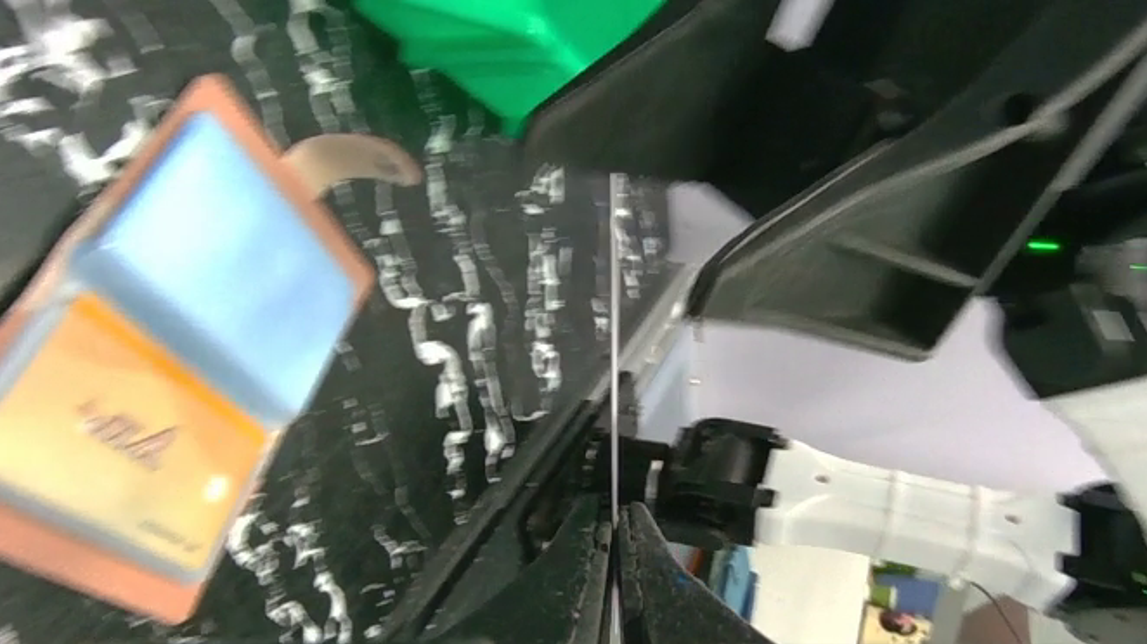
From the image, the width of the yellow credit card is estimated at 57 mm.
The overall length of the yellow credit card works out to 80 mm.
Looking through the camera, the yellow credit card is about 224 mm away.
